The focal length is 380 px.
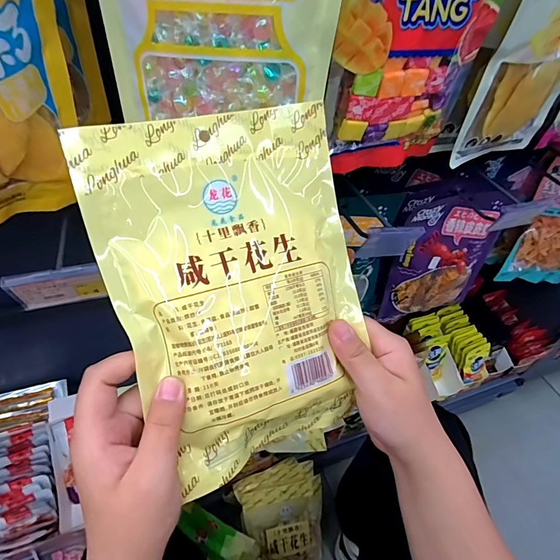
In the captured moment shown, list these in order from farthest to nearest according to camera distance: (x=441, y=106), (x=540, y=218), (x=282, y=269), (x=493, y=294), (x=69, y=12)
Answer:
(x=493, y=294), (x=540, y=218), (x=441, y=106), (x=69, y=12), (x=282, y=269)

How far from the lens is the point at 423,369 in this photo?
913 mm

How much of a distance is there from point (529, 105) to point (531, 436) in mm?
1031

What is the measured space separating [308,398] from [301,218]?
12.8 cm

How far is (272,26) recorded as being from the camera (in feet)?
0.855

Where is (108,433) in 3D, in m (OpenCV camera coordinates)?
(-0.098, 0.087, 0.215)

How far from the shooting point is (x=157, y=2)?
25.5 centimetres

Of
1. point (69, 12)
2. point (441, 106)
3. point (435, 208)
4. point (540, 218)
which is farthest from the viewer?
point (540, 218)

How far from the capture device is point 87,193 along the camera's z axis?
0.225 meters

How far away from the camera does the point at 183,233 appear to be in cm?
24.8

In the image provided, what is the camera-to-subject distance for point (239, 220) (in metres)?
0.261

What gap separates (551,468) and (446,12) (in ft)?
3.975

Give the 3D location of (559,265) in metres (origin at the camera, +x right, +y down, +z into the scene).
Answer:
(0.593, -0.030, 0.797)

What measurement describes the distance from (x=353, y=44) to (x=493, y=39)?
173 millimetres

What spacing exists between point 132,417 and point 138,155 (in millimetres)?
164

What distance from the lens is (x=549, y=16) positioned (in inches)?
13.40

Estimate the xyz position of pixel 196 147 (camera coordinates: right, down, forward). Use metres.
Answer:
(-0.056, -0.089, 0.253)

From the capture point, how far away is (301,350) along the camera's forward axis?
25.9cm

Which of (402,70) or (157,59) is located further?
(402,70)

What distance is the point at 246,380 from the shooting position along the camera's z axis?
0.797 feet

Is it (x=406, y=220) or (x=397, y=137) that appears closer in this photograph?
(x=397, y=137)

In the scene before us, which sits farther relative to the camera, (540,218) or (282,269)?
(540,218)

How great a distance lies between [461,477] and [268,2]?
0.360m
